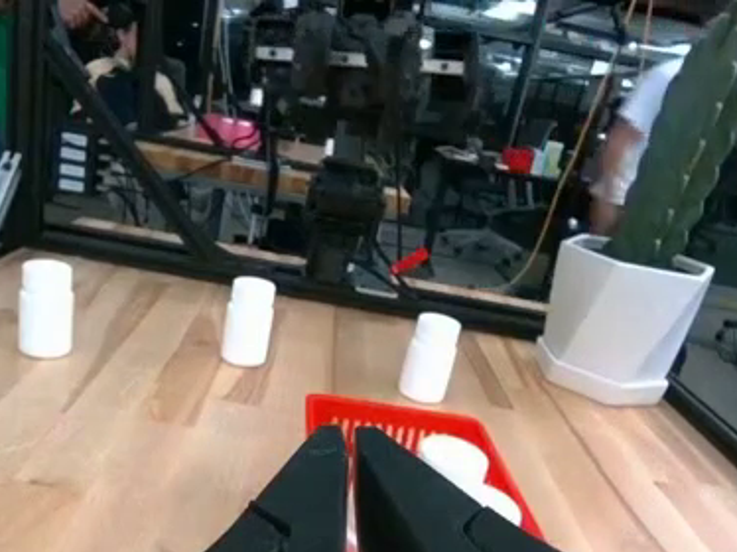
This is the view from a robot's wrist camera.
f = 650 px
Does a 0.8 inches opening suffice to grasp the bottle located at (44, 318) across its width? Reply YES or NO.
NO.

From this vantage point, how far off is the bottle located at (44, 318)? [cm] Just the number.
49.6

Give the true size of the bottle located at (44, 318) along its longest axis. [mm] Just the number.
77

